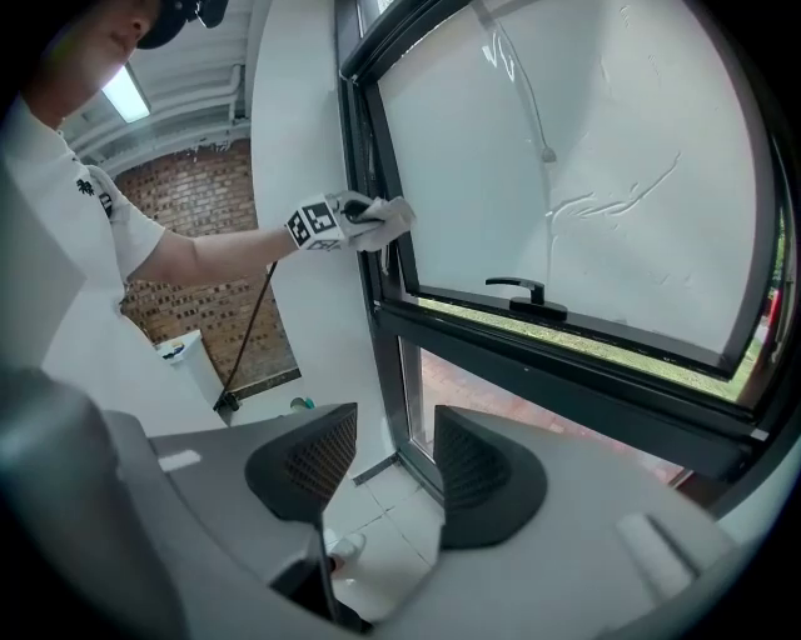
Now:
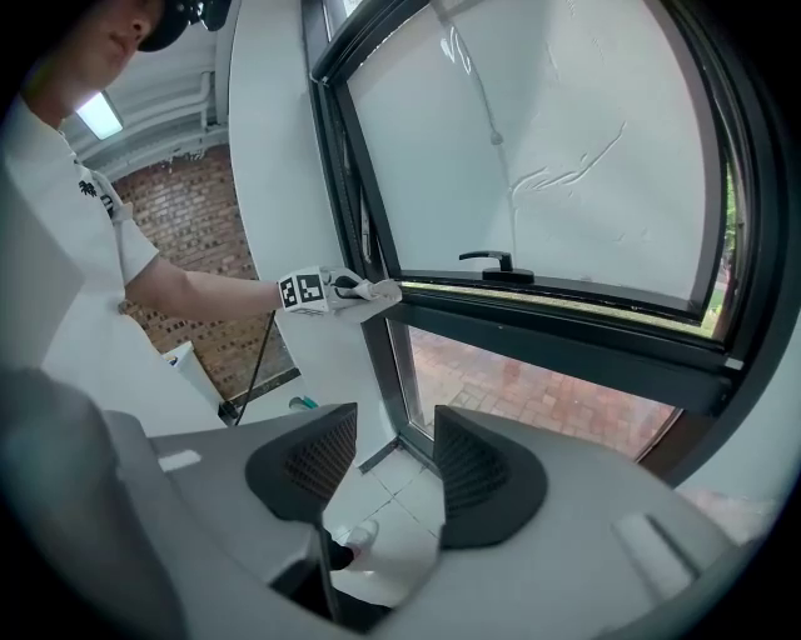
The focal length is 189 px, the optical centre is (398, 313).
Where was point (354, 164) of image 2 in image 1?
[380, 169]
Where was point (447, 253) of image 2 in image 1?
[473, 274]
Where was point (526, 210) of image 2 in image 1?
[565, 238]
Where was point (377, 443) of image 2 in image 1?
[375, 456]
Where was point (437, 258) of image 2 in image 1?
[461, 277]
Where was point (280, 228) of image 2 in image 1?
hidden
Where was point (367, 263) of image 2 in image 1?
[384, 275]
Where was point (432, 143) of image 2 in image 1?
[466, 153]
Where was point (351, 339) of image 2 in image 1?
[359, 351]
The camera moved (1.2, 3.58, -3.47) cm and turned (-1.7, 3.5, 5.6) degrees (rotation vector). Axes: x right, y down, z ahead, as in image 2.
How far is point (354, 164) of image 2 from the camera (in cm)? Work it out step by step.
In image 1: (380, 169)
Lens distortion: too large to triangulate
Depth by eye ~ 48.1 cm
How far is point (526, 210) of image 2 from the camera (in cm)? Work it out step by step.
In image 1: (565, 238)
Lens distortion: too large to triangulate
Depth by eye ~ 30.1 cm
